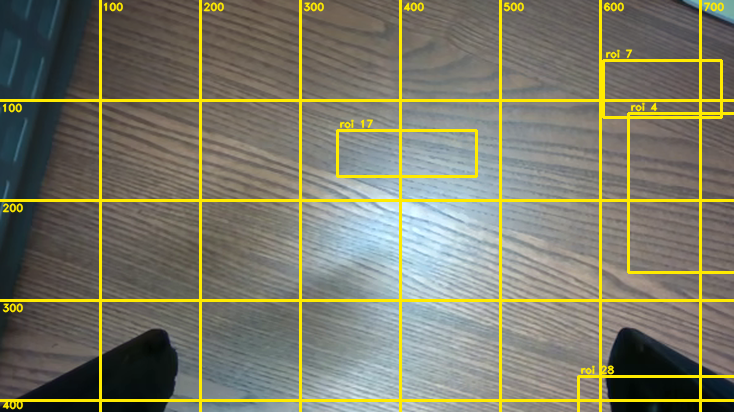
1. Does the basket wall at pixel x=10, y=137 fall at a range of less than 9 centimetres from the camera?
No
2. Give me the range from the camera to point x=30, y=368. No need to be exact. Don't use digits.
Twenty-six centimetres
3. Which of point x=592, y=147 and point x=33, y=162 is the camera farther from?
Point x=592, y=147
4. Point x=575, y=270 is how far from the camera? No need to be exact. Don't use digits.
Thirty centimetres
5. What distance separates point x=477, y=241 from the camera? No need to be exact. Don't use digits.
Thirty centimetres
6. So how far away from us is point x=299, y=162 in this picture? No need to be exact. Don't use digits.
Twenty-nine centimetres
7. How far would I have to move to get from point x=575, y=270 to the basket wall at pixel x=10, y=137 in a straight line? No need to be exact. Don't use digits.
Thirty-seven centimetres
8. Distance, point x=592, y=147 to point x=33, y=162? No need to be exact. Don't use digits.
Forty centimetres
